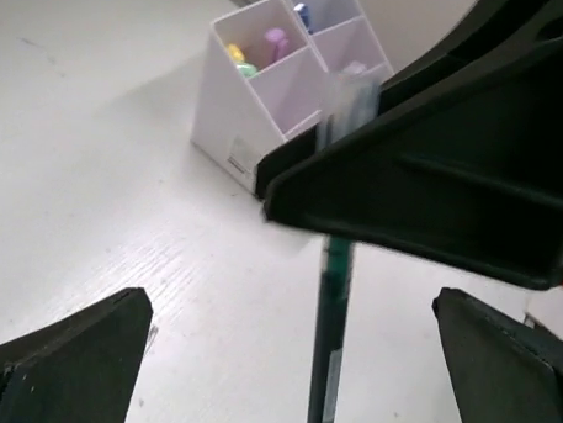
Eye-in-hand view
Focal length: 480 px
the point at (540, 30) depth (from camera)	11.3 cm
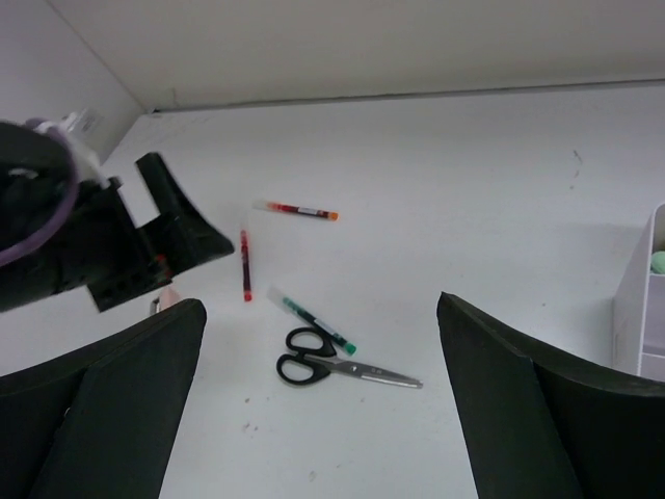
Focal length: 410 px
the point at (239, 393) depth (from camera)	45.4 cm
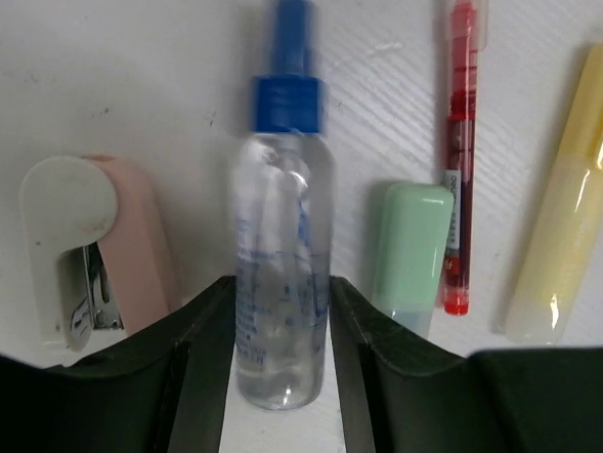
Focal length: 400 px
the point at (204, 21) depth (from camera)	12.9 cm
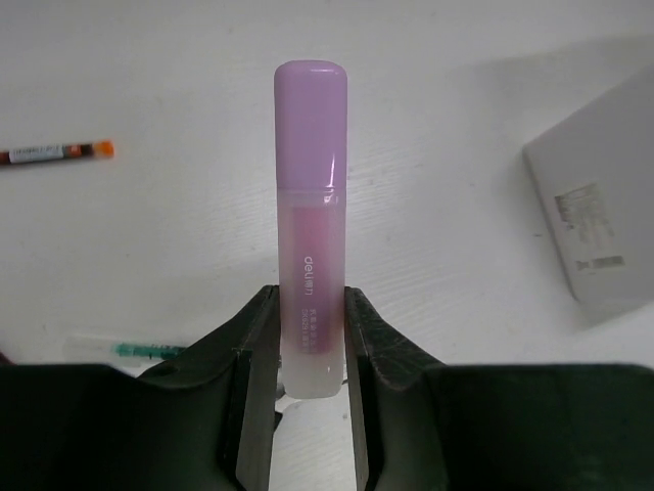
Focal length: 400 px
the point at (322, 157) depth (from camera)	12.7 cm
